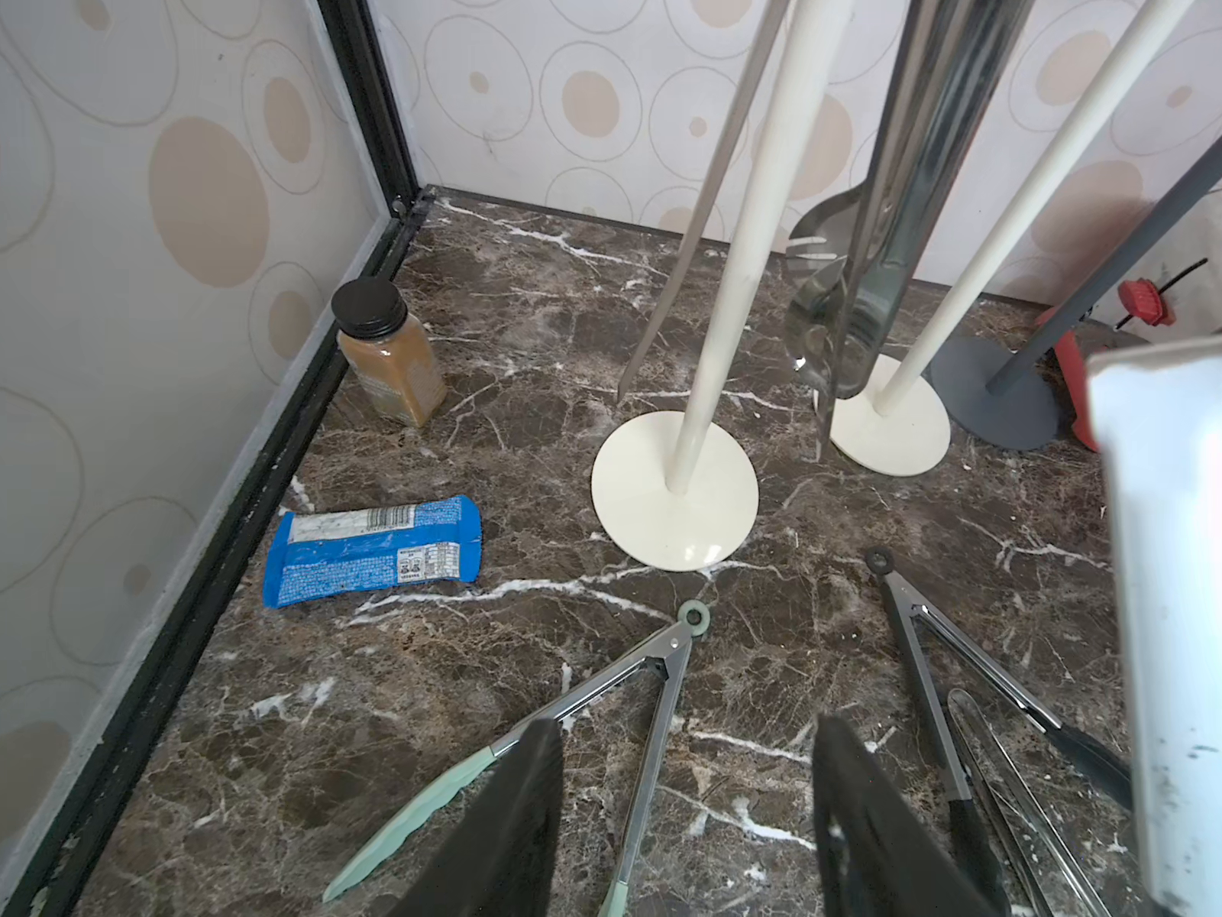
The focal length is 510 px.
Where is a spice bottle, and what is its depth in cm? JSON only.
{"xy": [383, 335], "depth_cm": 34.3}
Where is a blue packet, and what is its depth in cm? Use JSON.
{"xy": [388, 545], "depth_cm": 35.4}
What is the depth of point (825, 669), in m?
0.373
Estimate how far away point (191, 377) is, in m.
0.370
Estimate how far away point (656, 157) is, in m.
0.562
